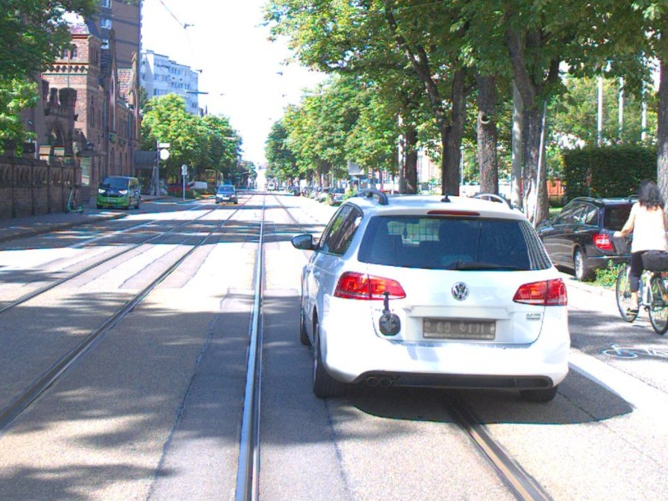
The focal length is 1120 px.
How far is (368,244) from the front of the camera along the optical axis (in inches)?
278

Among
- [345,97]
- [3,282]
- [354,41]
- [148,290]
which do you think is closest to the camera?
[148,290]

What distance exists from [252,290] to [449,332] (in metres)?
9.06

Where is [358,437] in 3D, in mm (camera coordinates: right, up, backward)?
(146, -1079, -6857)

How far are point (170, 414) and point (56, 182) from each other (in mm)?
44796

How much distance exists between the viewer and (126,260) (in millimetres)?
21215

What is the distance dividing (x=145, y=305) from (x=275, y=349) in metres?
3.77

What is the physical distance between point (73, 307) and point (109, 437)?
7.06 metres

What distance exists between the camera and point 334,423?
719 cm

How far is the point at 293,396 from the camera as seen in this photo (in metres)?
8.03

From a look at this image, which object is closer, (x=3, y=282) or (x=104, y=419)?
(x=104, y=419)

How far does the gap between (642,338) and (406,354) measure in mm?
5913

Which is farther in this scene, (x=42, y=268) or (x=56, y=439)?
(x=42, y=268)

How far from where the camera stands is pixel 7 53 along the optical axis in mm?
37293

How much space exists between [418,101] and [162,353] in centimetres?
3770

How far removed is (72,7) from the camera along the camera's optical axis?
4247cm

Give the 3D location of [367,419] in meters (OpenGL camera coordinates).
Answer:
(0.21, -1.04, -7.28)

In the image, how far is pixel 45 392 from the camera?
807cm

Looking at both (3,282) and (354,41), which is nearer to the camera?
(3,282)

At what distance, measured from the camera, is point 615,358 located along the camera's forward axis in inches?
414

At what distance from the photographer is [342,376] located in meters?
7.15

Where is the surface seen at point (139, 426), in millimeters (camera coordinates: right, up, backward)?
(-1213, -1038, -6995)

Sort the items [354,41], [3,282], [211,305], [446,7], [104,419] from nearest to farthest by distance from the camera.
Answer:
[104,419] → [211,305] → [3,282] → [446,7] → [354,41]
